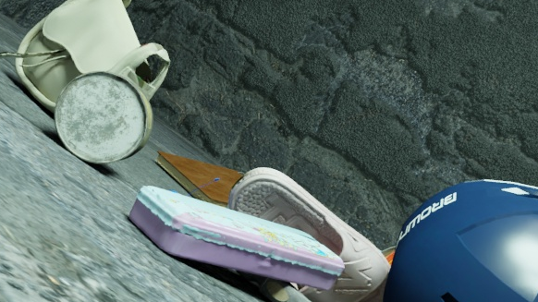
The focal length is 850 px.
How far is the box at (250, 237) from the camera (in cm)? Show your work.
Edge pixels: (130, 211), (340, 275)
True span ≈ 19.2 cm
Span in pixels = √((340 - 130)² + (275 - 211)²) = 220 px
Distance from the camera = focal length × true span / span in pixels = 850 × 19.2 / 220 = 74.2 cm
